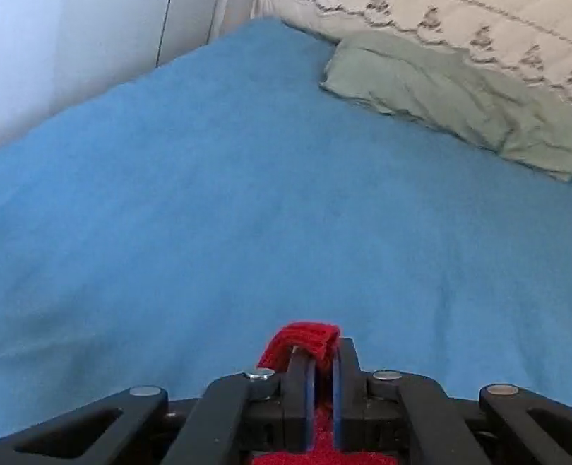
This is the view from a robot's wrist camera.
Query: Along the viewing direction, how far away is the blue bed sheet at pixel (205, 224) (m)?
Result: 0.573 m
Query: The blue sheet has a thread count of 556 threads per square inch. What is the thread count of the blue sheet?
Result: The blue sheet has a thread count of 556 threads per square inch.
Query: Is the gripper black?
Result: Yes, the gripper is black.
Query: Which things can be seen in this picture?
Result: A black gripper, some red cloth, a blue sheet, a pale green pillow or folded cloth, and a cream patterned surface are in view.
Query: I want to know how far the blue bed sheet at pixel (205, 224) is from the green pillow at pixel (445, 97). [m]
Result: 0.727 m
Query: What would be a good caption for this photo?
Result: A robot gripper holds a piece of red fabric over a bed.
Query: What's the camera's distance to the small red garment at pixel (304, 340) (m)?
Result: 0.138 m
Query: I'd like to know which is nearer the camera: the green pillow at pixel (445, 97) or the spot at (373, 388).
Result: the spot at (373, 388)
